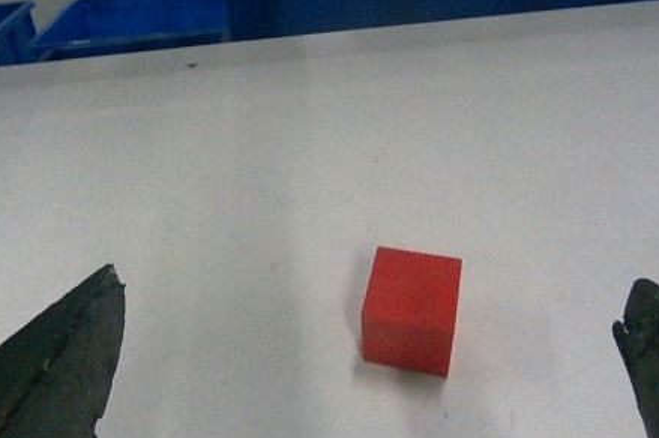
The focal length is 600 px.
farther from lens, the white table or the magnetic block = the white table
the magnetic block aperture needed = 3 cm
